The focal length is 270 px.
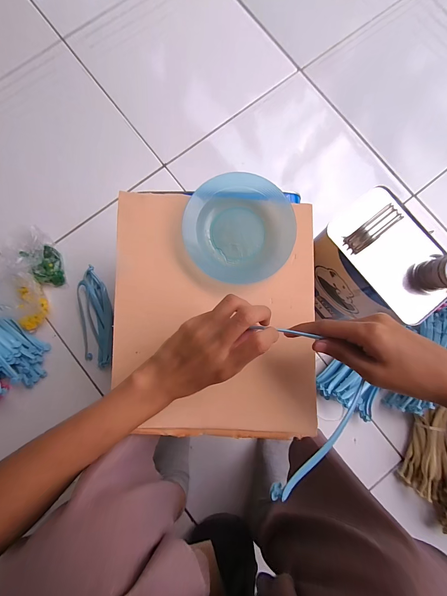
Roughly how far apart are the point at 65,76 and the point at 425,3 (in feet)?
3.04

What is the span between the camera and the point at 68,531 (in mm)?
184

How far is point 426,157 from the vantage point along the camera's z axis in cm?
88.4

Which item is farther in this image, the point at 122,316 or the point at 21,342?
the point at 21,342

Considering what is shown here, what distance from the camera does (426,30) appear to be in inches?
28.49

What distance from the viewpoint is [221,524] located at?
0.51 meters

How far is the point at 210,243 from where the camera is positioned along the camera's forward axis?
1.075ft

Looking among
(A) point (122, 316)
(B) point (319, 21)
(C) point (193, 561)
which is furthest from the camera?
(B) point (319, 21)

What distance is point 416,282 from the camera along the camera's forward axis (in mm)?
343

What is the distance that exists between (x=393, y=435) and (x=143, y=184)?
0.74 meters

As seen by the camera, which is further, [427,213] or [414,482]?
[427,213]

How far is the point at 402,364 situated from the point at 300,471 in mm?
117

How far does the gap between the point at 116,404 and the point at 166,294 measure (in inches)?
5.30

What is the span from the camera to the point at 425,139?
34.13 inches

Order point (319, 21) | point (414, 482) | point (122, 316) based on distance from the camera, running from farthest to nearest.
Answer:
point (319, 21), point (414, 482), point (122, 316)

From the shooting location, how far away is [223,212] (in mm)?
326

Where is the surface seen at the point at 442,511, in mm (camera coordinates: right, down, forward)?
(411, 401, 504)

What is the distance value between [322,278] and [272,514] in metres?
0.36

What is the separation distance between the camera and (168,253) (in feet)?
1.08

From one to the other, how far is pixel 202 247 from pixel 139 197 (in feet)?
0.33

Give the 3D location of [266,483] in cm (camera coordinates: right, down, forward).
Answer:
(7.7, 33.0, 47.7)

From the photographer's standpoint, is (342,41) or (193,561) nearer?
(193,561)

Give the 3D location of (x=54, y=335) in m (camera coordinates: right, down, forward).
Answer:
(-0.350, 0.077, 0.555)
